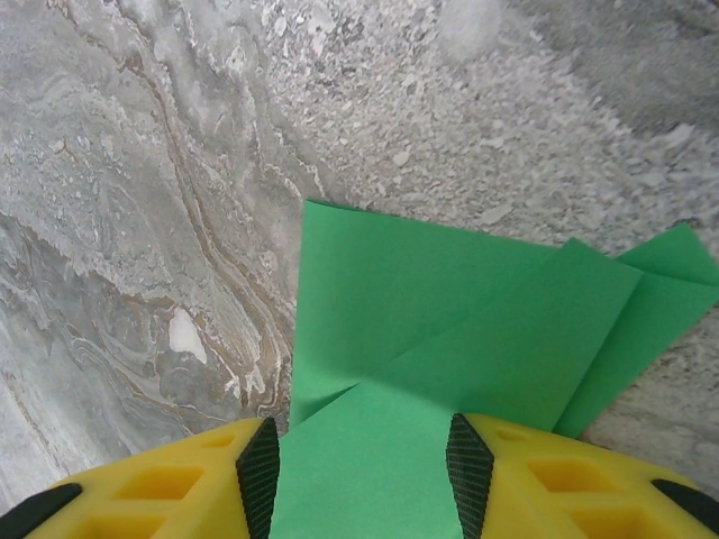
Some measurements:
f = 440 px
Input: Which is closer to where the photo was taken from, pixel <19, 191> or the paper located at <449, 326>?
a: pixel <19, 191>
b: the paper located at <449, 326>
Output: b
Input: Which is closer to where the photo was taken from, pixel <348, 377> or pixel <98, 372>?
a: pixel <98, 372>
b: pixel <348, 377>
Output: b
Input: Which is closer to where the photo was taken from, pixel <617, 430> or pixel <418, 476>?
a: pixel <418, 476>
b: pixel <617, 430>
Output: b
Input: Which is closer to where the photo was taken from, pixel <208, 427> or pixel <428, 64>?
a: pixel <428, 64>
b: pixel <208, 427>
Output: a
